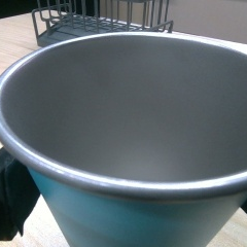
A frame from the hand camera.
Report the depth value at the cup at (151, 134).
122 mm

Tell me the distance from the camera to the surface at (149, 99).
115 mm

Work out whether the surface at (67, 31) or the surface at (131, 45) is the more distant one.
The surface at (67, 31)

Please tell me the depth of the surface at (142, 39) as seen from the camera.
103 mm

